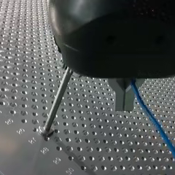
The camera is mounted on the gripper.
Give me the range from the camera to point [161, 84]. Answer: Around 53.9 centimetres.
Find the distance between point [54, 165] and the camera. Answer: Around 26.5 centimetres.
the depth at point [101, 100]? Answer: Around 39.8 centimetres.
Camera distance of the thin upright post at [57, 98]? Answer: Around 26.5 centimetres.
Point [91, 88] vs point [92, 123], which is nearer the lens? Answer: Point [92, 123].
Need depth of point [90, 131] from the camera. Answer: Around 32.8 centimetres.
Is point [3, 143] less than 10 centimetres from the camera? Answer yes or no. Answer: No.
